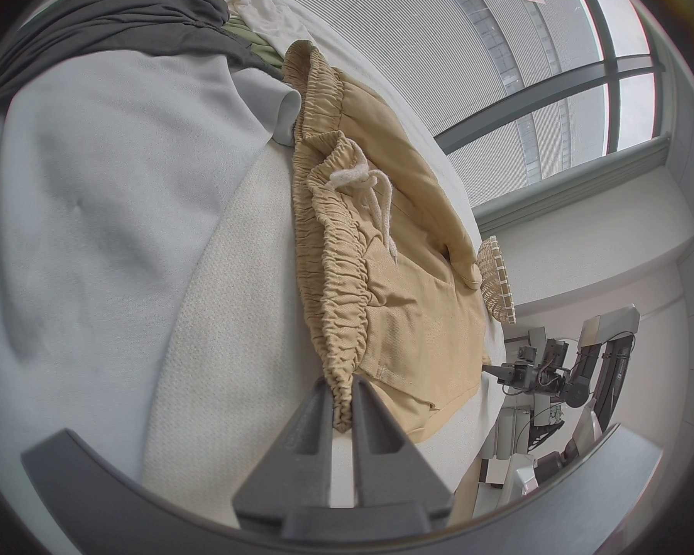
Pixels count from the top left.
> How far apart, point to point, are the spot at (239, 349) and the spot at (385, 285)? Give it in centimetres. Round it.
8
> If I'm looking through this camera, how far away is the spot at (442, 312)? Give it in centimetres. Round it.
23
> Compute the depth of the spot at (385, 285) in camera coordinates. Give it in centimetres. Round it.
11
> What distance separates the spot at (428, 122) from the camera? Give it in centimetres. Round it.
106
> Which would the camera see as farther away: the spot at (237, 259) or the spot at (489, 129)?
spot at (489, 129)
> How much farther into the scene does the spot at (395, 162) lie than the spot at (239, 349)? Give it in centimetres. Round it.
8
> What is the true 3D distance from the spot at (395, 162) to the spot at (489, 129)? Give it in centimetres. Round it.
144
